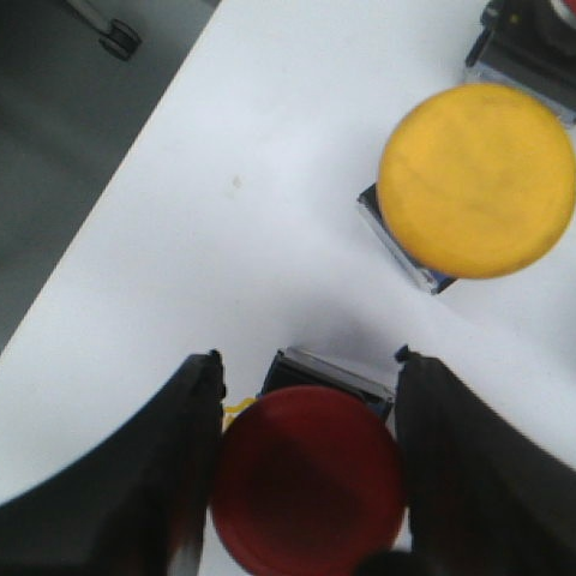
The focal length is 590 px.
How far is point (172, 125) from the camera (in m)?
0.192
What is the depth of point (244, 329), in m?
0.188
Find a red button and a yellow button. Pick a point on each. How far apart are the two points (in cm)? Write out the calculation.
Red button: pixel (309, 495), depth ~ 11.0 cm
Yellow button: pixel (477, 180), depth ~ 11.2 cm
Difference across the image ~ 6.7 cm
Depth difference = 11.2 - 11.0 = 0.2 cm
Total distance = sqrt(difference across the image**2 + depth difference**2) = sqrt(6.7**2 + 0.2**2) = 6.7 cm
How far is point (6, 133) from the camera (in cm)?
95.7
